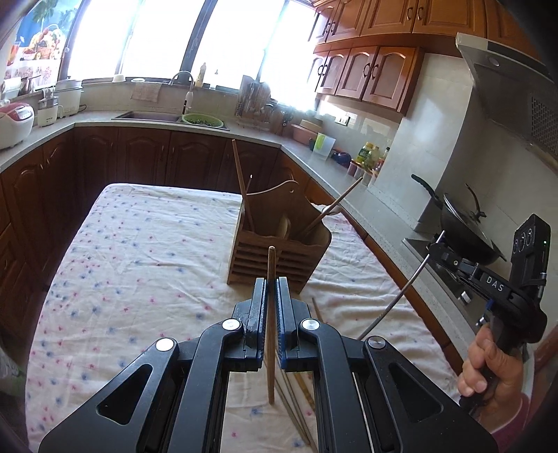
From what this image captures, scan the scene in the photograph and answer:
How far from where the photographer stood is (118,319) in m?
0.23

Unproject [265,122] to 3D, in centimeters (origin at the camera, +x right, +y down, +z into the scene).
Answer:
(-2.6, -85.2, 158.5)

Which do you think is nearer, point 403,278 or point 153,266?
point 153,266

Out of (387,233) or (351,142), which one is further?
(351,142)

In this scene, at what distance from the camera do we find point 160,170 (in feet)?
3.96

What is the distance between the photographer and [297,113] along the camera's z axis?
1.73m

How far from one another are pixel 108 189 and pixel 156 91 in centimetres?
135.3

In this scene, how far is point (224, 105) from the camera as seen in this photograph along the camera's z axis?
1.53 metres

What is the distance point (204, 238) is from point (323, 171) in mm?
789

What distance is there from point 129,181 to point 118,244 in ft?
3.58

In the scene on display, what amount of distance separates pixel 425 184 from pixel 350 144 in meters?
0.92

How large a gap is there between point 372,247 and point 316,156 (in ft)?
2.91

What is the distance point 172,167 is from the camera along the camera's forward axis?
122.3cm

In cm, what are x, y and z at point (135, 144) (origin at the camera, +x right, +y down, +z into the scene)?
(-80.4, -51.2, 105.5)

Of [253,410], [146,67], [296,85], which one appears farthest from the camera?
[296,85]

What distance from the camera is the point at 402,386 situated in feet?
0.15

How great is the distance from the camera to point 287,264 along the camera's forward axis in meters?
0.35

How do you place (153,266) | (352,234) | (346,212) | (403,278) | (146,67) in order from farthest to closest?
(146,67) → (346,212) → (352,234) → (403,278) → (153,266)

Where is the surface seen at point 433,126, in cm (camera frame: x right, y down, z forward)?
(72.3, -44.9, 65.7)

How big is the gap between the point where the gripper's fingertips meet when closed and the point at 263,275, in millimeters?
232

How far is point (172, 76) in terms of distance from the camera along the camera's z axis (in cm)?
138.9

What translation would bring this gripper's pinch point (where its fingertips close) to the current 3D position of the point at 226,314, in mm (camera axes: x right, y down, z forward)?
(-65, 98, 179)

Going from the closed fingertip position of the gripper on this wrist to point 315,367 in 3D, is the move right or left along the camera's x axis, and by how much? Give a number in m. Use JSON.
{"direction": "right", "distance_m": 0.017}

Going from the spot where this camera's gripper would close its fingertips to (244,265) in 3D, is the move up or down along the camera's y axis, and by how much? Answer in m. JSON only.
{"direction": "down", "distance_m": 0.025}

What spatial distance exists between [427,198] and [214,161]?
3.925ft

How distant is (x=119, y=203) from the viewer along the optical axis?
0.44 metres

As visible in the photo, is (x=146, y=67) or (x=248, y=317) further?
(x=146, y=67)
